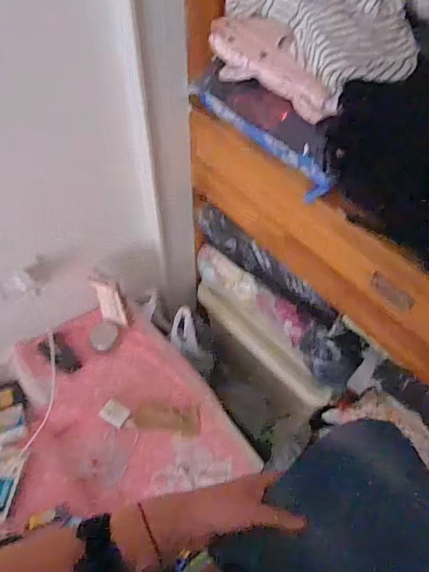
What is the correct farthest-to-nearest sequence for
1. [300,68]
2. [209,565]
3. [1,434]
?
[1,434] > [300,68] > [209,565]

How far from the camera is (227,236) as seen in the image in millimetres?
1117

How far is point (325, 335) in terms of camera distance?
1041 millimetres

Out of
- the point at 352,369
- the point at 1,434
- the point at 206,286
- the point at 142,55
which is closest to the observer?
the point at 142,55

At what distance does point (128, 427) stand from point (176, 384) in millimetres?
159

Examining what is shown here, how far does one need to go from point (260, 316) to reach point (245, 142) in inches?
20.85

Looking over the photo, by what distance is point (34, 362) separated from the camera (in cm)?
108.6

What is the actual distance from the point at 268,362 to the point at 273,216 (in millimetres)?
543

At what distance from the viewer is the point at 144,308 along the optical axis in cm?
117.3

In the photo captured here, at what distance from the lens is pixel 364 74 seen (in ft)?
2.048

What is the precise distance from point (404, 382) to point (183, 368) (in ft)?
1.824

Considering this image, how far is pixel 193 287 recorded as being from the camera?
1.325 meters

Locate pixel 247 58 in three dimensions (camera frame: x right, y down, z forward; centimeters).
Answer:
(5.8, -38.2, 75.2)

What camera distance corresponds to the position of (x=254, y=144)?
0.817 meters

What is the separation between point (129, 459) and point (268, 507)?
2.078 feet

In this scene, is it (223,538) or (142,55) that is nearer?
(223,538)

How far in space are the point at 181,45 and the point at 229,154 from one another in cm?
20.9

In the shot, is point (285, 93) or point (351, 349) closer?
point (285, 93)

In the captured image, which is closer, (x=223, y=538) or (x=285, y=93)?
(x=223, y=538)

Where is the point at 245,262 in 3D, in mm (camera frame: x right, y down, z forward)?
(83, -60, 1132)

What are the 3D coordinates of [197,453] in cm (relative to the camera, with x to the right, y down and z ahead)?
(-3.8, 38.5, 97.4)

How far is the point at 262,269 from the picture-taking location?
43.86 inches

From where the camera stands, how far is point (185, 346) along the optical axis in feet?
3.689
